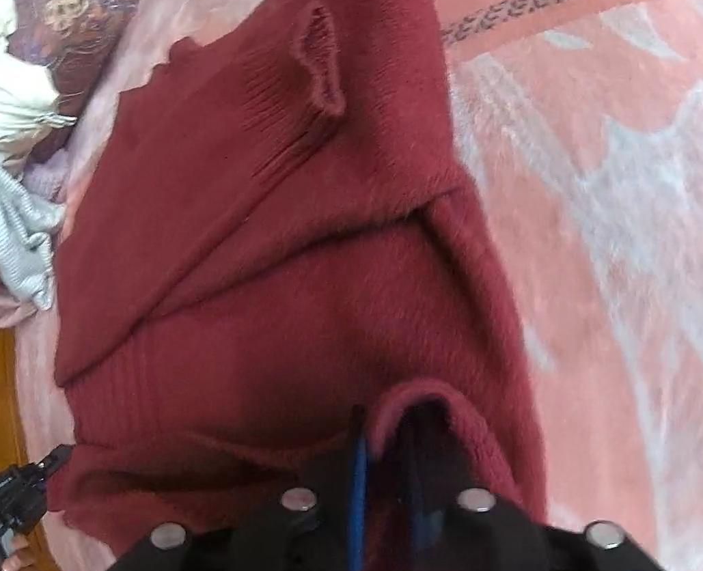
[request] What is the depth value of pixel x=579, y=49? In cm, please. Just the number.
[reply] 12.7
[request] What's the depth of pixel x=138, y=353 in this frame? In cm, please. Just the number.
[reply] 28.1
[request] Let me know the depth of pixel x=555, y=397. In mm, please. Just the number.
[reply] 127
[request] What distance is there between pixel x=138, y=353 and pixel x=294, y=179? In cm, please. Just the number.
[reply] 19.1
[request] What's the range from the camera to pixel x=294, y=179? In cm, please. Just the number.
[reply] 18.4
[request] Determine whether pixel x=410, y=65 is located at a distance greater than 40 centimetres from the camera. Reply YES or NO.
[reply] NO
